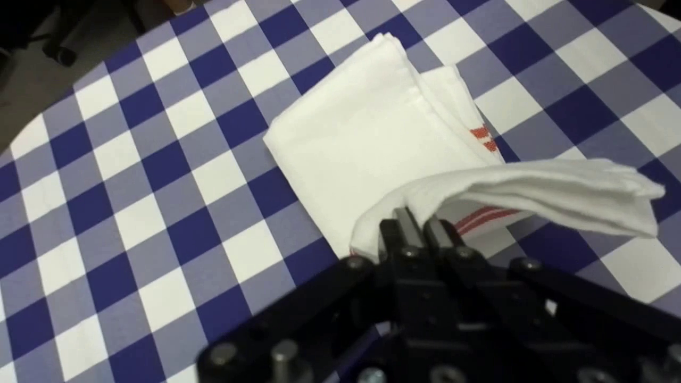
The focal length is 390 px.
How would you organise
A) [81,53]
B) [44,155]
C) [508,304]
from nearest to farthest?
[508,304] < [44,155] < [81,53]

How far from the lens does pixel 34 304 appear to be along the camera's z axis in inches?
14.86

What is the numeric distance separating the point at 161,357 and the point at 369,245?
260 mm

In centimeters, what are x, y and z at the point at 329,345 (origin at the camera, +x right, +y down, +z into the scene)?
(-0.3, 4.2, 10.7)

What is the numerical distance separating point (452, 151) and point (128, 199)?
12.46 inches

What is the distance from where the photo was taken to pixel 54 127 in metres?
0.438

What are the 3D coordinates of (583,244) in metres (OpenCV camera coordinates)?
(0.190, 0.041, 0.305)

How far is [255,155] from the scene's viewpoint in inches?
15.01

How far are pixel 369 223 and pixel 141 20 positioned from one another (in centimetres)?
160.3

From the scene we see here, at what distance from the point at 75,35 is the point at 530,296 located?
189.8cm

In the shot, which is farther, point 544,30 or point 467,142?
point 544,30

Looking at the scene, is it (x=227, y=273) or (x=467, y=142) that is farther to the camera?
(x=227, y=273)

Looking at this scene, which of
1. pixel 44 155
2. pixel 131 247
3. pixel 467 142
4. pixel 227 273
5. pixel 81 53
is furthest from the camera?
pixel 81 53

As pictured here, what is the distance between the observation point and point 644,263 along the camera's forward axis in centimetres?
29.4

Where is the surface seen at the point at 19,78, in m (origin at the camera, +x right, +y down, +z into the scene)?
(-1.245, -0.438, 1.516)

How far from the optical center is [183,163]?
15.49 inches

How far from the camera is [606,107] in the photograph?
333 millimetres

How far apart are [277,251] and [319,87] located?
156mm

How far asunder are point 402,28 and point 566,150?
19.3cm

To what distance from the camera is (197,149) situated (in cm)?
39.5

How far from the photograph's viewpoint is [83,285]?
1.227 ft

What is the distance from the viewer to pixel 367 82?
0.349m

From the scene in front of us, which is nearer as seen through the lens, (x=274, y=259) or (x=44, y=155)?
(x=274, y=259)
